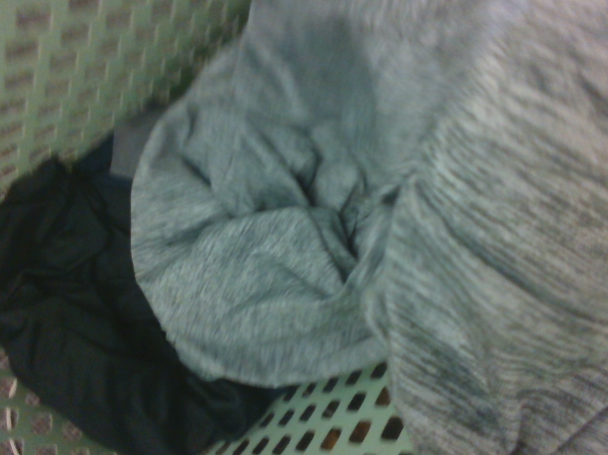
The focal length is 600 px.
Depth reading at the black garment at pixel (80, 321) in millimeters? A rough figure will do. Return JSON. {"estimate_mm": 615}
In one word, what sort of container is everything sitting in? Basket
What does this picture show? It's a slightly blurry close-up of crumpled grey and black clothes in a green perforated basket.
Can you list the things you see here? Some grey heathered fabric, a black garment, and a pale green basket with holes in it.
